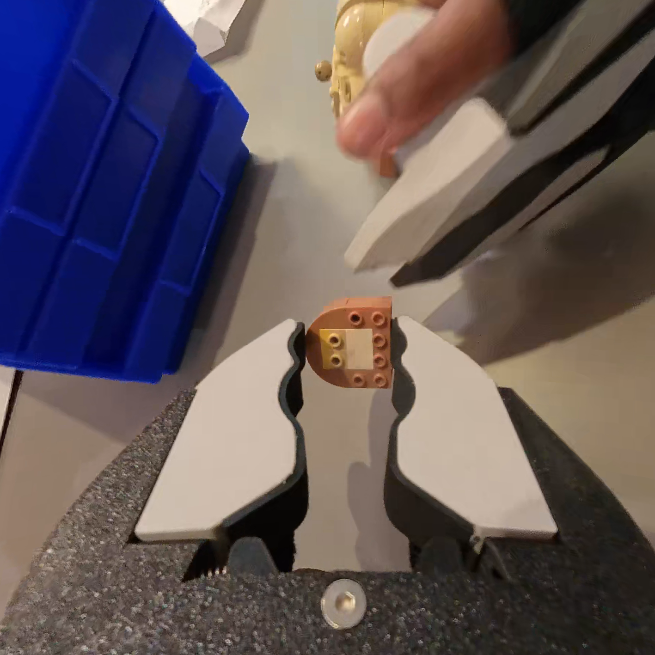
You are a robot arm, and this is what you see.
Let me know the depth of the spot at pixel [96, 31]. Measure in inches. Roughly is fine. around 8 in
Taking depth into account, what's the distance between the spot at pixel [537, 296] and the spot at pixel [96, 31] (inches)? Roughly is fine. around 10 in
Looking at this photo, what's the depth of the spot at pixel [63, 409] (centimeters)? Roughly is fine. around 33 cm
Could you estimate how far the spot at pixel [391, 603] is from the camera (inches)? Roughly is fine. around 2 in
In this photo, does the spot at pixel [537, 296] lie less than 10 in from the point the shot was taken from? yes
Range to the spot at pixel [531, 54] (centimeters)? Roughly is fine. around 9 cm
